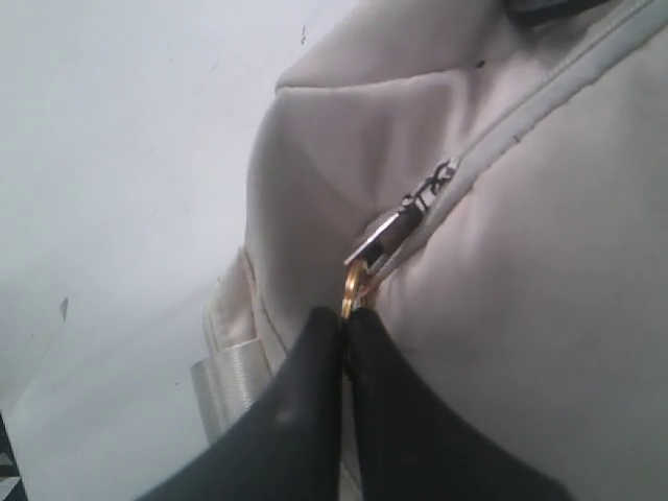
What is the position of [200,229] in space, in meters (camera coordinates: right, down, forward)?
(-0.082, 0.000, 0.319)

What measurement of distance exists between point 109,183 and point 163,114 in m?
0.06

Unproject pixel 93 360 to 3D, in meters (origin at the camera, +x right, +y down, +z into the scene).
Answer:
(-0.146, 0.080, 0.316)

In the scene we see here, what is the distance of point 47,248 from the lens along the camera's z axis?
33.9 centimetres

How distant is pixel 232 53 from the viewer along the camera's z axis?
34.2 cm

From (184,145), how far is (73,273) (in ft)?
0.35

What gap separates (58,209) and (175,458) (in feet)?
0.58

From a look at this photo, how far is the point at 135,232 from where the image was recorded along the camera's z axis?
0.33 metres

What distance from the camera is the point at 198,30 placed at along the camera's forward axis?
352mm

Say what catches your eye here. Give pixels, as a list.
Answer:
- zip slider [402, 220]
- little gold ring [355, 284]

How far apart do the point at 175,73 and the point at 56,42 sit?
101mm

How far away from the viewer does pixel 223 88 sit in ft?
1.11

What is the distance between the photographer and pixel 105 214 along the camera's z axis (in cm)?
33.5

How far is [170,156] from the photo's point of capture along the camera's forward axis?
0.34 metres

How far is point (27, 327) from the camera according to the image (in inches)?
13.00
